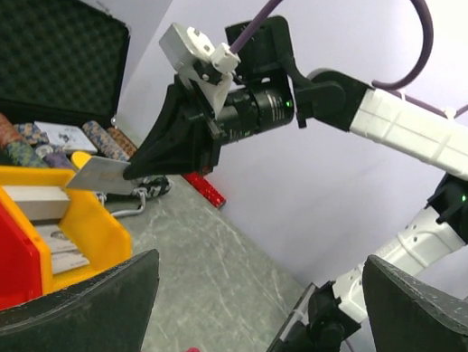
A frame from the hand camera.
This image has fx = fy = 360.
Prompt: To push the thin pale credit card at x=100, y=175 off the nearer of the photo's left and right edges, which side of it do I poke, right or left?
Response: right

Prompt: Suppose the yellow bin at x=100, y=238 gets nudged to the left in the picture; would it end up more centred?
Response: no

